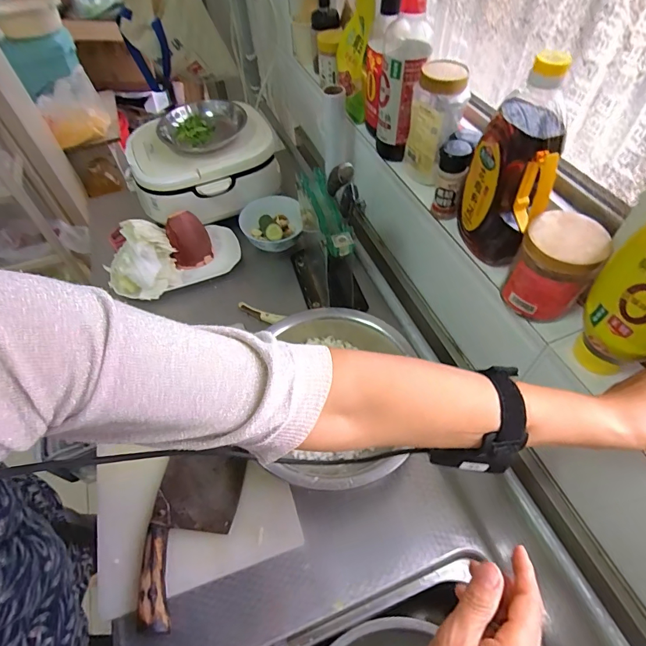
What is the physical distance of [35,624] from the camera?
261 millimetres

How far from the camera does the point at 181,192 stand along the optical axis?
984mm

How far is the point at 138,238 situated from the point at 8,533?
750 millimetres

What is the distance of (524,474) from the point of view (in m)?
0.654

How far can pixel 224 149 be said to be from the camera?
1004 mm

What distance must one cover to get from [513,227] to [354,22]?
2.291 feet

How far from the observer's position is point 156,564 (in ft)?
1.814

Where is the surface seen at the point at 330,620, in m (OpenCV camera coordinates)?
(0.010, 0.398, 0.537)

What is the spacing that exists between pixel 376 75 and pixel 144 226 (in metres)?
0.585

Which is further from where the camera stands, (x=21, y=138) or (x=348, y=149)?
(x=21, y=138)

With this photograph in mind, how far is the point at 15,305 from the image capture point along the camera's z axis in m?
0.200

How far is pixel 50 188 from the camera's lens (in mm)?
1883

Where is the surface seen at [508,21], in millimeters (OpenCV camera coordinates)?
(268, -434, 578)

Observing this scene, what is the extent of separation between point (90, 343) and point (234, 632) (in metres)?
0.514

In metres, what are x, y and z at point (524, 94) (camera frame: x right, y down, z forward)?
(0.233, -0.264, 0.464)

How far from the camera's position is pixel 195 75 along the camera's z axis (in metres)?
2.079

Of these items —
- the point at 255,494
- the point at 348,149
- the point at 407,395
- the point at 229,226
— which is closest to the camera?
the point at 407,395

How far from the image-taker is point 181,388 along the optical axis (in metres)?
0.233

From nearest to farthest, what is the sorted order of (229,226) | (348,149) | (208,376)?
(208,376) → (348,149) → (229,226)

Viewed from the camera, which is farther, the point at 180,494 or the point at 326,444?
the point at 180,494

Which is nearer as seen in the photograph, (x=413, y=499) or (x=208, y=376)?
(x=208, y=376)

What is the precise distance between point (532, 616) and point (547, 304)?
330mm

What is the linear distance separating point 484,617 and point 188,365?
0.260 meters
